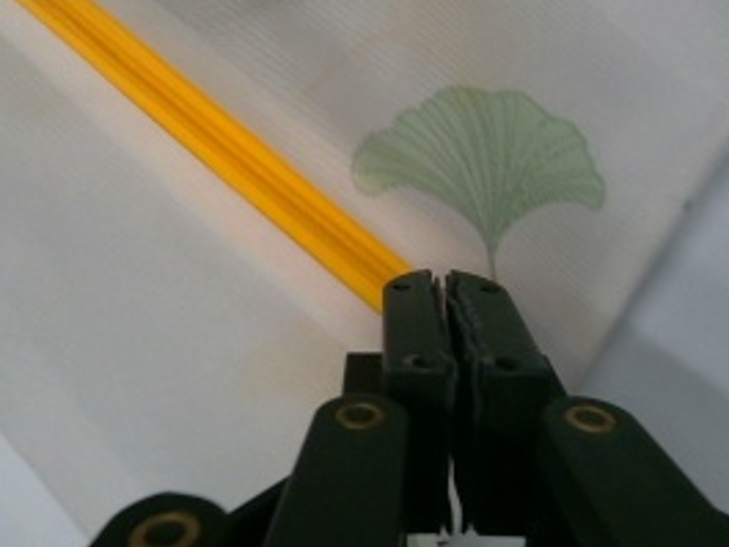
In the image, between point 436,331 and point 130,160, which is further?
point 130,160

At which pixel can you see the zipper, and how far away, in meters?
[210,122], 0.163 meters

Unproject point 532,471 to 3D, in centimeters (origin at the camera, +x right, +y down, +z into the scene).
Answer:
(2.0, 2.4, 7.2)

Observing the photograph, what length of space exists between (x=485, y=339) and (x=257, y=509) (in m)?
0.038

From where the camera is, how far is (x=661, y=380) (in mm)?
127

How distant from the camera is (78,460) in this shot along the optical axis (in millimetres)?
151

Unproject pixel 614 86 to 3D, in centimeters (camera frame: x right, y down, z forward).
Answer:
(6.1, -4.6, 14.4)

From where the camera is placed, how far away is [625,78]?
0.473 ft

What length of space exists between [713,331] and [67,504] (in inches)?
6.22

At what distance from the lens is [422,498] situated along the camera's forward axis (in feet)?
0.253

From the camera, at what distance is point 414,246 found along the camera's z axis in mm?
134

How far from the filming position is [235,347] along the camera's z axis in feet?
0.464

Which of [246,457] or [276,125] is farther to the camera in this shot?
[276,125]

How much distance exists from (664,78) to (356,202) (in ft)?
0.265

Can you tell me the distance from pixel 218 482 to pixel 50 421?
0.058 metres

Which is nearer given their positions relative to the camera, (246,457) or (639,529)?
(639,529)

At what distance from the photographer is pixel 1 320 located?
0.171 m

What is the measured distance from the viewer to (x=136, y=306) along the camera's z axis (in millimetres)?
158
